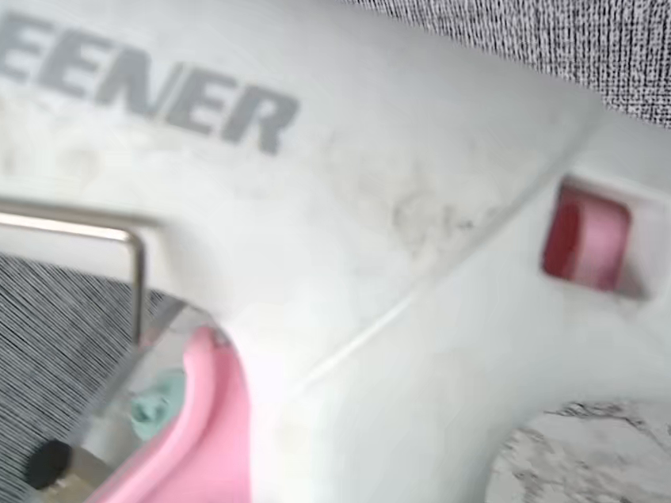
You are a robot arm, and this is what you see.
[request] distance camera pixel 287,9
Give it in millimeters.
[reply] 63 millimeters
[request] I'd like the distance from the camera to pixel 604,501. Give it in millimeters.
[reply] 418 millimeters
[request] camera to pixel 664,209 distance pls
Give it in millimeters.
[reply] 63 millimeters
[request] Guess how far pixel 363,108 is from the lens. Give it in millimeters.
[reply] 60 millimeters
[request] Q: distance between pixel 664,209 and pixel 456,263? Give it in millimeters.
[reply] 27 millimeters
